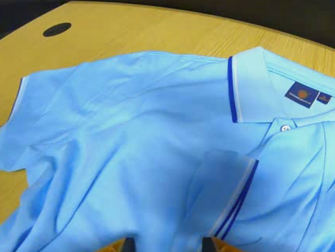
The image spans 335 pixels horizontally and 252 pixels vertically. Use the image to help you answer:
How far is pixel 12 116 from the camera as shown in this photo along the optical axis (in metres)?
0.237

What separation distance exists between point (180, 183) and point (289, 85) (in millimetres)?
169

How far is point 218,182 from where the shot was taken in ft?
0.563

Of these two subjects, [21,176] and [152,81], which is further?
[152,81]

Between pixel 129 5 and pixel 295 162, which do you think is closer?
pixel 295 162

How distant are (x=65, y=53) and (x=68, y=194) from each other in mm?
237

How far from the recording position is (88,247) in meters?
0.143

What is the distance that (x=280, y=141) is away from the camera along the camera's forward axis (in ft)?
0.624

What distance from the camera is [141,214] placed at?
161mm

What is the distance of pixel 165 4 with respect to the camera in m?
0.377

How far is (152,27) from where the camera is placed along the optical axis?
0.337 metres

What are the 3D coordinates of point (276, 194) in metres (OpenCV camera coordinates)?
(0.076, 0.054, 0.160)

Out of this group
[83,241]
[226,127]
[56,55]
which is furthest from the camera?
[56,55]

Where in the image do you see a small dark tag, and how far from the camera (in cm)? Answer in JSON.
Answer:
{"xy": [301, 93], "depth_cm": 23.6}

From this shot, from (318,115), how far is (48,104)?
0.267 meters

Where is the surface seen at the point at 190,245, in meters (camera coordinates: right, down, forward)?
(0.014, 0.082, 0.139)

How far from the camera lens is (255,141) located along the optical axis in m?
0.196

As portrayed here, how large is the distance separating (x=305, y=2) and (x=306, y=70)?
3.97 inches
